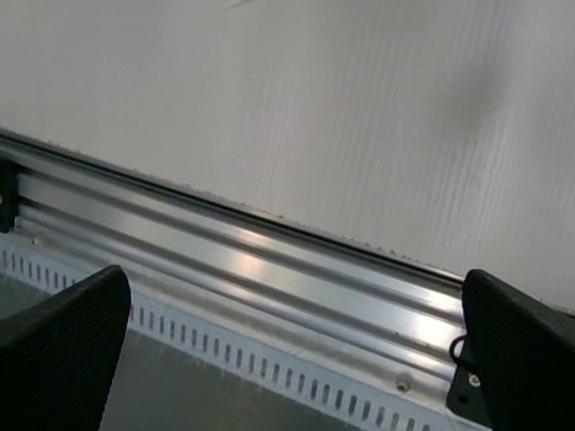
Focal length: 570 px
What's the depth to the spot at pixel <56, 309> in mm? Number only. 110
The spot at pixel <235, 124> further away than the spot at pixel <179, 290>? No
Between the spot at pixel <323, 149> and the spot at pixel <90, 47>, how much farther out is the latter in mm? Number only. 63
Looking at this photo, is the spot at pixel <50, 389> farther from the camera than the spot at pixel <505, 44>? No
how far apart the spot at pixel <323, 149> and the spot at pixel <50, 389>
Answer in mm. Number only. 295
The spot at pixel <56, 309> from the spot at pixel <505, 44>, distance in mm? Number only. 287
